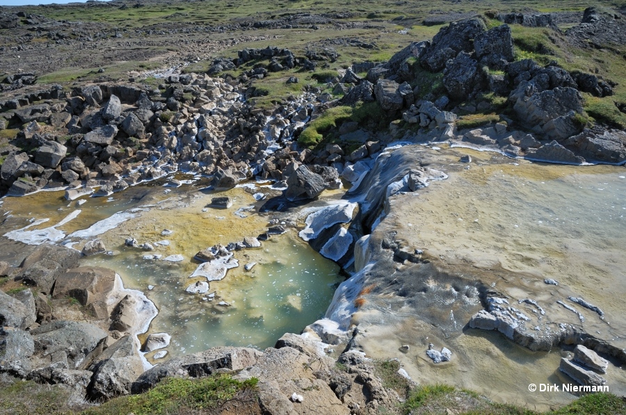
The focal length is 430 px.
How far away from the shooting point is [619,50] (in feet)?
92.8

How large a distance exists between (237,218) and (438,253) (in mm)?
10220

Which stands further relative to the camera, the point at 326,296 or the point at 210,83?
the point at 210,83

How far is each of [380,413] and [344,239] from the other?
9.38 m

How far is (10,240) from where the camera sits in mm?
18875

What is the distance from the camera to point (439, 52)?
26.5m

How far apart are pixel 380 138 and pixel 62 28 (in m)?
70.9

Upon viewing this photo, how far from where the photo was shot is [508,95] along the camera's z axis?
23281mm

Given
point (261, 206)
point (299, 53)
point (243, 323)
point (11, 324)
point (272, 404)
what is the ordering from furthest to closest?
point (299, 53), point (261, 206), point (243, 323), point (11, 324), point (272, 404)

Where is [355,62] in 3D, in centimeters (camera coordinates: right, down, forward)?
(399, -1351, 4044)

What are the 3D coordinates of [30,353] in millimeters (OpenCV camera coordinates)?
(-7013, 3623, 10742)

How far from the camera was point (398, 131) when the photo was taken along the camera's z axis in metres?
24.2

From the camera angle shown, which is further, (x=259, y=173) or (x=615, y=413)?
(x=259, y=173)

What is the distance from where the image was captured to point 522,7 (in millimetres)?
79062

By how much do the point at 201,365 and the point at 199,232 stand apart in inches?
412

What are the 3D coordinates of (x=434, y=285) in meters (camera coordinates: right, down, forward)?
(3.23, 2.07, 11.51)

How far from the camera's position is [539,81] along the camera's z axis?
22.3 meters

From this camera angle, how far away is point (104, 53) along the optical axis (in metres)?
50.7

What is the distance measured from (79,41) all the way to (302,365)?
67207 mm

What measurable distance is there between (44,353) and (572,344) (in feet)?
42.0

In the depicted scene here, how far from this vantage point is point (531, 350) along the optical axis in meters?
9.53

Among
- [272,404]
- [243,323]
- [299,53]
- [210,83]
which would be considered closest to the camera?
[272,404]

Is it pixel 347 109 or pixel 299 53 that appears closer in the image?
pixel 347 109
